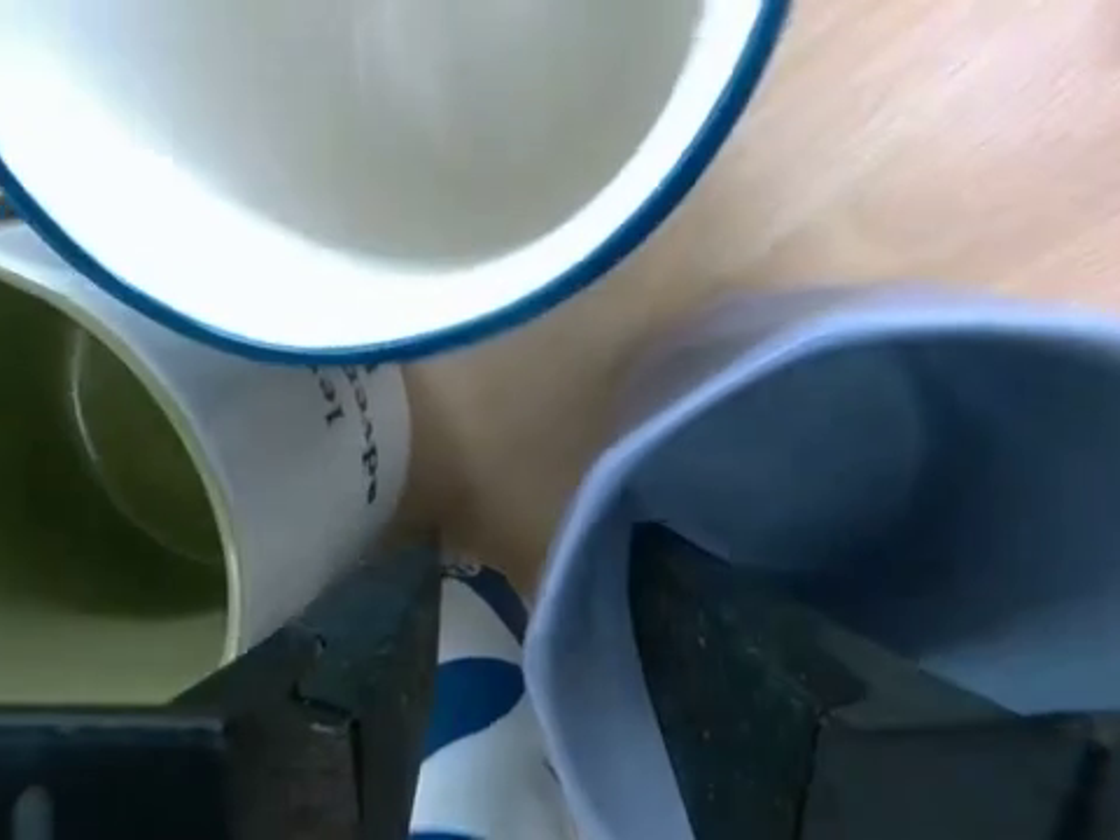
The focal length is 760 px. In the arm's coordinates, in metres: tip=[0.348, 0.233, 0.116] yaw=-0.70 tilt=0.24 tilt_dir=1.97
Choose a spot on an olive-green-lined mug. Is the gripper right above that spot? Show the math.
Olive-green-lined mug: pixel (47, 498)
Going straight down, the gripper lands at: (585, 436)
Offset right in the image ~ -0.122 m
Offset up in the image ~ -0.014 m
Image right, in the arm's axes = (cos(yaw), sin(yaw)) = (cos(-0.70), sin(-0.70)) = (0.765, -0.644)
Image up, in the arm's axes = (-sin(yaw), cos(yaw)) = (0.644, 0.765)
Move = offset right * image right + offset up * image up = -0.122 * (0.765, -0.644) + (-0.014) * (0.644, 0.765) = (-0.102, 0.068) m
New position = tip + move = (0.348, 0.233) + (-0.102, 0.068) = (0.246, 0.301) m
Length of the move = sqrt((-0.102)**2 + 0.068**2) = 0.123 m
Lined up (within 0.02 m)? 0.123 >= 0.02, so no
